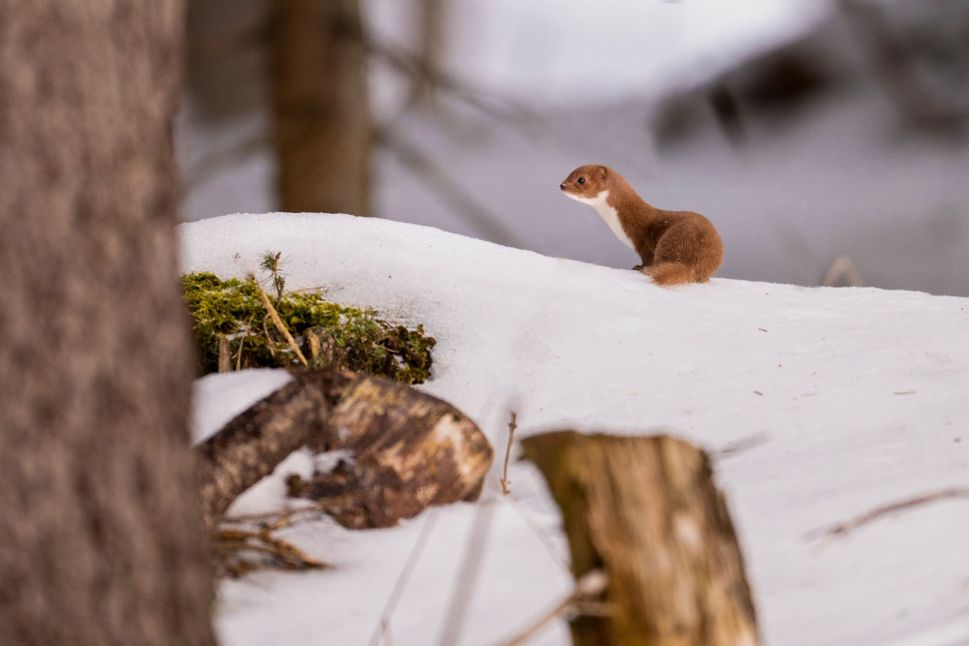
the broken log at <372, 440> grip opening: 12.0 cm
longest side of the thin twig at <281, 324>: 9.6 cm
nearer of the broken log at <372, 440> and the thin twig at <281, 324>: the broken log
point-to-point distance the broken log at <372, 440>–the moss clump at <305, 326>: 36.4 cm
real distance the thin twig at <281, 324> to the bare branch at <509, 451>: 29.4 cm
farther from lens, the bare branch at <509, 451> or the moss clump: the moss clump
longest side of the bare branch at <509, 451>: 6.5 cm
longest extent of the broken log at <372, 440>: 22.8 cm
